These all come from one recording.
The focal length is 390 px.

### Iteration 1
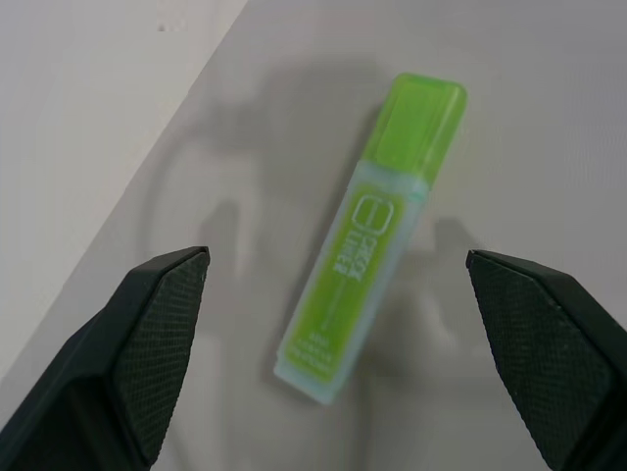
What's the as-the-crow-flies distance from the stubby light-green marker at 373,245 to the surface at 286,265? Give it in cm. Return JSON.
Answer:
{"result_cm": 4.2}

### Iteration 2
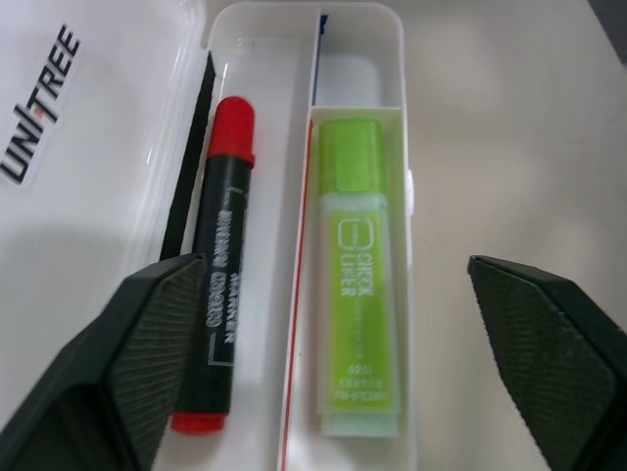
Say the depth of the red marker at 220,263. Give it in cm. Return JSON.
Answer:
{"result_cm": 12.7}
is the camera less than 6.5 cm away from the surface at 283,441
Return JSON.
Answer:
{"result": false}
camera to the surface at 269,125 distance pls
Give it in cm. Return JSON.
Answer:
{"result_cm": 16.3}

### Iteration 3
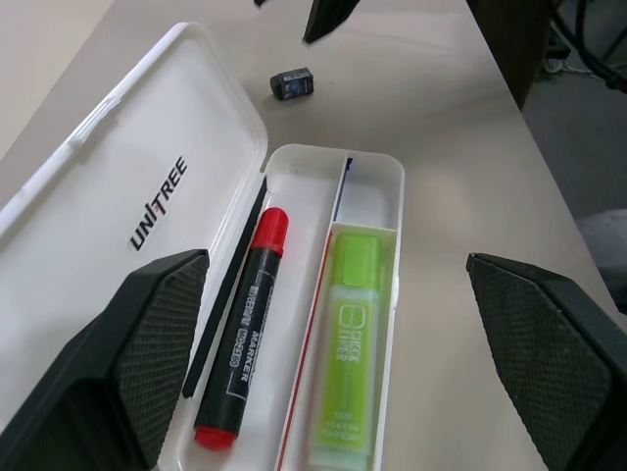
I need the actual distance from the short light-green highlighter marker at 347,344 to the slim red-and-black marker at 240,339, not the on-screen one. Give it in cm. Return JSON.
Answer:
{"result_cm": 4.7}
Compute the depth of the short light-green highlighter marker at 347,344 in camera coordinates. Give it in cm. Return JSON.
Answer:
{"result_cm": 16.9}
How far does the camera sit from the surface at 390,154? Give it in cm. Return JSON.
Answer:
{"result_cm": 25.2}
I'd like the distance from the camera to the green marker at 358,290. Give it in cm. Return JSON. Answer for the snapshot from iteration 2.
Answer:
{"result_cm": 12.4}
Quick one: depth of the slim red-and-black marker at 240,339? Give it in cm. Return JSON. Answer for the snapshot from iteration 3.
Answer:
{"result_cm": 17.0}
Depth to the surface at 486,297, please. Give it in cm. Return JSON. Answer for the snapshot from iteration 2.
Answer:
{"result_cm": 9.4}
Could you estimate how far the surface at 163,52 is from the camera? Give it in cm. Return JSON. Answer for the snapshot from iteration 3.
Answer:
{"result_cm": 16.4}
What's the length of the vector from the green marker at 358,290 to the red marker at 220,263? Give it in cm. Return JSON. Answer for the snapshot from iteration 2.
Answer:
{"result_cm": 4.6}
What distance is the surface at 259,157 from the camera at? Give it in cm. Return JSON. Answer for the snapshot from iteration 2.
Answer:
{"result_cm": 15.8}
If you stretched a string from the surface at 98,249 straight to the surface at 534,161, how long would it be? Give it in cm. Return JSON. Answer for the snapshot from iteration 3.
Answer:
{"result_cm": 24.9}
